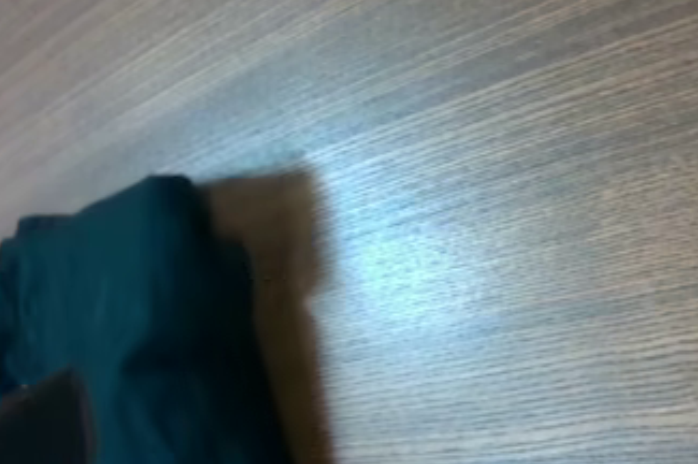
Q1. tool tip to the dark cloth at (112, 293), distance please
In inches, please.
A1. My estimate: 11.6 inches.

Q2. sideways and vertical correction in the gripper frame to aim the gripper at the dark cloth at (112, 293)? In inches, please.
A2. It's 6.4 inches to the left and 5.2 inches down in the gripper's frame.

